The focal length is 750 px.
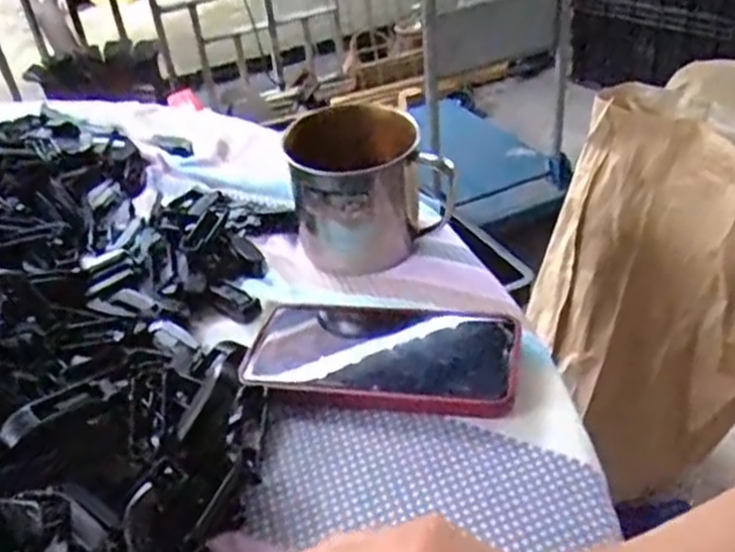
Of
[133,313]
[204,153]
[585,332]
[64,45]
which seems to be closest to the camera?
[133,313]

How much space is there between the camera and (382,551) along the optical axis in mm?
236

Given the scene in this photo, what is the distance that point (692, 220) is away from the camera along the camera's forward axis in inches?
39.22

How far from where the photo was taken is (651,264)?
1066 mm

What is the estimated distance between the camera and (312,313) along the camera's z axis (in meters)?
0.476

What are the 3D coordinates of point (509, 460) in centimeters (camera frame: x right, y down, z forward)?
(7.3, 9.5, 38.7)

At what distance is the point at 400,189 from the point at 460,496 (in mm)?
225

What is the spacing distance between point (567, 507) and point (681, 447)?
3.023 ft

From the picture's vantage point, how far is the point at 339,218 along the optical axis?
505 millimetres

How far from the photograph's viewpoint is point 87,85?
251.4 centimetres

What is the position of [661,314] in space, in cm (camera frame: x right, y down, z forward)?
(43.2, 5.6, 109.9)

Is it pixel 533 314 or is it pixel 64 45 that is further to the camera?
pixel 64 45

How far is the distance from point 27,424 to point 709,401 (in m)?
1.016

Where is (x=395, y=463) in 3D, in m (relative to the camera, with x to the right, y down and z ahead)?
(0.015, 0.098, 0.391)

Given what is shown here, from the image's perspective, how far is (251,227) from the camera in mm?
588

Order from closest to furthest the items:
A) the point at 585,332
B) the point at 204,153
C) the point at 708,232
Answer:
the point at 204,153 → the point at 708,232 → the point at 585,332

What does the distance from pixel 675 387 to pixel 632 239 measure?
0.861 feet

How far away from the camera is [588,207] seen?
1063 millimetres

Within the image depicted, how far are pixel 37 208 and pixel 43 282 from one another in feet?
0.356

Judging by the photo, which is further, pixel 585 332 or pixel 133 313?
pixel 585 332

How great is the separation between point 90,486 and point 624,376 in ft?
3.243

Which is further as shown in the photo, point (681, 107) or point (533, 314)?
point (533, 314)

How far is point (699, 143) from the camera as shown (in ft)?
3.000
